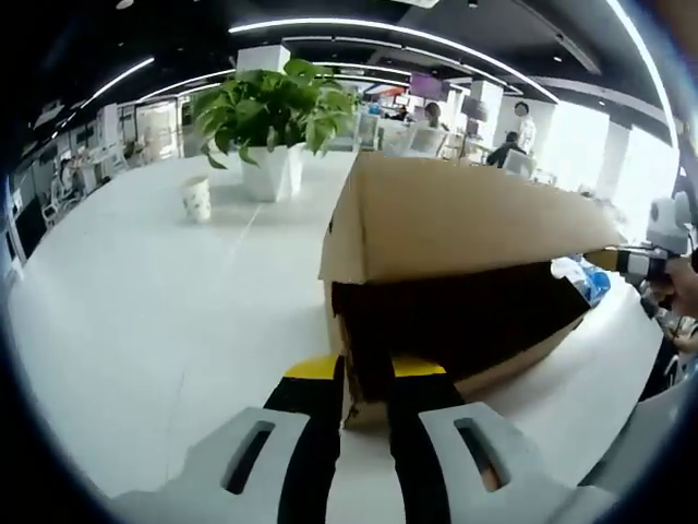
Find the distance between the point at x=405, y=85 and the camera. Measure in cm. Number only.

522.8

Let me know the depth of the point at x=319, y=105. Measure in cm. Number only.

42.3

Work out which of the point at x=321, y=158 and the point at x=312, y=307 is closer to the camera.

point at x=312, y=307

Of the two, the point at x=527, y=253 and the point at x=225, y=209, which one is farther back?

point at x=225, y=209

